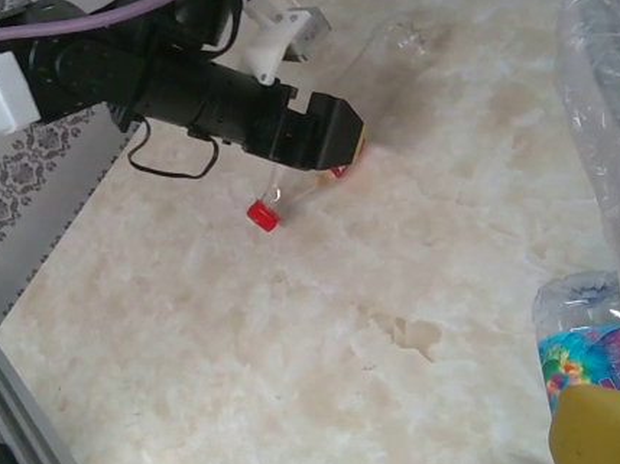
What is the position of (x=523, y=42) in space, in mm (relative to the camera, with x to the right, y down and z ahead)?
(193, -172, 518)

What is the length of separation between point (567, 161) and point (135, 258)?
1.520 feet

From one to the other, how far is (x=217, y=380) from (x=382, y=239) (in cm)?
19.7

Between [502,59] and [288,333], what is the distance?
314 mm

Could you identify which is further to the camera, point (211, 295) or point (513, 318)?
point (211, 295)

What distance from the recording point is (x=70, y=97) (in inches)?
13.77

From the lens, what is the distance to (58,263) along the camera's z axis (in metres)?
0.732

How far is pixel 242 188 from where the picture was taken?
2.034 feet

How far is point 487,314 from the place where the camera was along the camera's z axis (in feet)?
1.407

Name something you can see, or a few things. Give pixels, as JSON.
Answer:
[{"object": "purple cable", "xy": [97, 22]}]

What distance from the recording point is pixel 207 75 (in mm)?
408

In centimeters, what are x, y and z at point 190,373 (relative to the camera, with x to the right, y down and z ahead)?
(-11.4, 13.4, 54.1)

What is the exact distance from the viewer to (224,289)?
1.859 feet

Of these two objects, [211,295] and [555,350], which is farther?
[211,295]

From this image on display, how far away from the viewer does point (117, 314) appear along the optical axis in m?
0.629

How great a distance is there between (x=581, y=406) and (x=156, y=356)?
530 millimetres

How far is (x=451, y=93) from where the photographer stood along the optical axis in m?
0.534

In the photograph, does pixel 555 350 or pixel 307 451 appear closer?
pixel 555 350
